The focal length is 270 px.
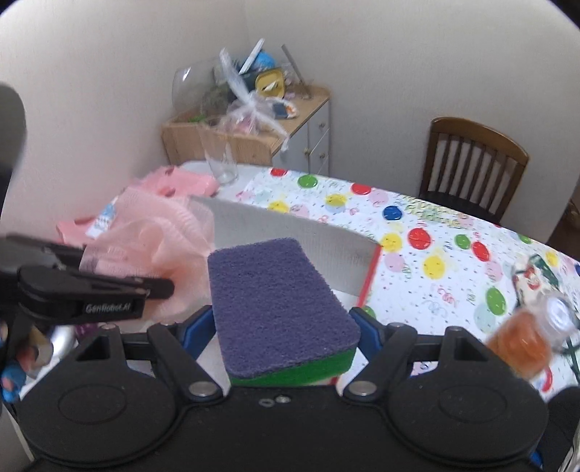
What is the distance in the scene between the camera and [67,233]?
43.8 centimetres

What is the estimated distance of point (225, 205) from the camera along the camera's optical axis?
358mm

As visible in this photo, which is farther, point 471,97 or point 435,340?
point 471,97

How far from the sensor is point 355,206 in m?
0.497

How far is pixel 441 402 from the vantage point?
46mm

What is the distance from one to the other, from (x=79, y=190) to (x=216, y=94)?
47.5 centimetres

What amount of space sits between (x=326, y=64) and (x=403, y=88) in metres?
0.321

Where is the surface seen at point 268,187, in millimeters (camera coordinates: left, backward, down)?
(31, -558, -125)

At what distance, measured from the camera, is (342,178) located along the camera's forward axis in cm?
126.3

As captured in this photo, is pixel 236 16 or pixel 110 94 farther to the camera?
pixel 236 16

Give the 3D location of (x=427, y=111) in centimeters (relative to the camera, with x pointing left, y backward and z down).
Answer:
(-57.6, -87.1, -54.1)

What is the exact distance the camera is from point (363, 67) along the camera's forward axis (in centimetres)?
85.3

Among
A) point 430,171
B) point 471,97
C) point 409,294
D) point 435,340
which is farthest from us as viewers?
point 430,171

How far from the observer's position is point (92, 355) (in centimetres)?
6.7

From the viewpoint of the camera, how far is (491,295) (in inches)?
13.01

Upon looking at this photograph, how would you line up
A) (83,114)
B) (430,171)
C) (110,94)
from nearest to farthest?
(83,114)
(110,94)
(430,171)

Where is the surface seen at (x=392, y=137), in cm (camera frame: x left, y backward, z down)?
(-46.2, -101.8, -46.6)

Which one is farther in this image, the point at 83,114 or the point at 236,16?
the point at 236,16

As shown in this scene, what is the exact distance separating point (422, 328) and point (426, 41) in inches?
39.16

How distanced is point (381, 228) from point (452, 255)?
0.448 feet

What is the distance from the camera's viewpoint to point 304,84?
3.036 feet

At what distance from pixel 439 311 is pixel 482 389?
33.5 centimetres

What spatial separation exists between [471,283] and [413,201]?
0.694ft
